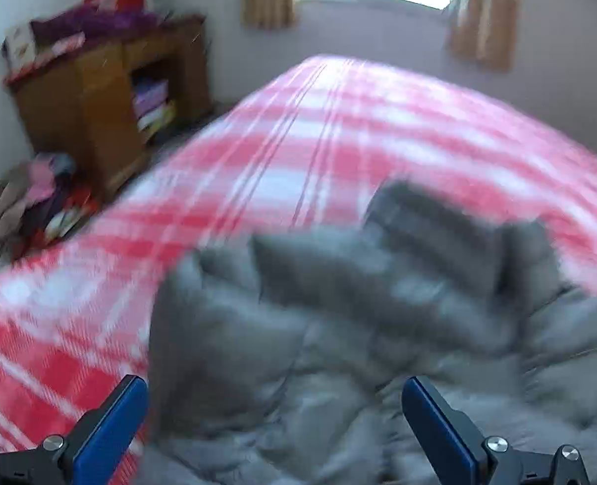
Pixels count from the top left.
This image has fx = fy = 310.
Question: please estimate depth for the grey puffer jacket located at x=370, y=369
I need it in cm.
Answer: About 14.4 cm.

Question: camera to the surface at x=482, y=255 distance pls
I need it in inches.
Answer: About 7.9 in.

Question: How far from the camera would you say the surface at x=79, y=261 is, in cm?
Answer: It's 23.5 cm away.

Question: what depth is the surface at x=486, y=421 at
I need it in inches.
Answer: Around 5.2 in.

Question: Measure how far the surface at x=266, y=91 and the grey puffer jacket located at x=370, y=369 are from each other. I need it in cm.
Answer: I'd say 62.1 cm.

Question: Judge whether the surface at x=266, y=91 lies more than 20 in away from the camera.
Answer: yes

